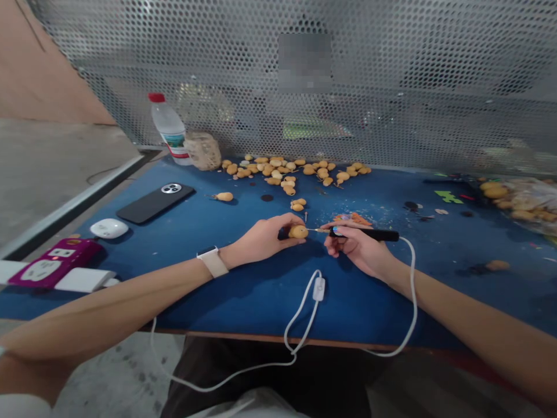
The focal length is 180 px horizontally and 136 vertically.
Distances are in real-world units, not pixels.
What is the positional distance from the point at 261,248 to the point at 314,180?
0.330m

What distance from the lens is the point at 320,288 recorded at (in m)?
0.285

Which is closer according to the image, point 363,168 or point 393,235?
point 393,235

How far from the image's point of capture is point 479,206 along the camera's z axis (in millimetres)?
496

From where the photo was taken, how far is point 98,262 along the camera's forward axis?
0.305m

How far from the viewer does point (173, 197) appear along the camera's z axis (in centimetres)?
43.5

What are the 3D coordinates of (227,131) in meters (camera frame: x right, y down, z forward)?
(-0.163, -0.329, 0.583)

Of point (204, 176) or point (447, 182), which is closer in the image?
point (204, 176)

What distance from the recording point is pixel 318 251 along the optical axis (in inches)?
13.66

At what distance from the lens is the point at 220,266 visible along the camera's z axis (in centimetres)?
26.6

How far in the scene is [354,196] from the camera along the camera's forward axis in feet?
1.603

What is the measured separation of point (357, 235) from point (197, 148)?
462mm

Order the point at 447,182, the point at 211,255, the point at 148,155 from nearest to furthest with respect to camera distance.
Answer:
the point at 211,255
the point at 447,182
the point at 148,155

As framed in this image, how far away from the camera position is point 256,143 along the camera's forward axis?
588 mm

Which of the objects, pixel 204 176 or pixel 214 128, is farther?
pixel 214 128

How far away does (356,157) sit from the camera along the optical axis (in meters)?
0.583

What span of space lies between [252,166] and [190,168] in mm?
190

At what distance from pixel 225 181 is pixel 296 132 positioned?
11.77 inches

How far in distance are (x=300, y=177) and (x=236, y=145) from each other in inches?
10.08

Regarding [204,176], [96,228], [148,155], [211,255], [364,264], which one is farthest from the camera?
[148,155]

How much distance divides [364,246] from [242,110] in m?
0.600

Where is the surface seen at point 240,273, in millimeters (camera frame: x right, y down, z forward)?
(-64, 143, 301)

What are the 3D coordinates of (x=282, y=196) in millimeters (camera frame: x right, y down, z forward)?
(12, -41, 472)
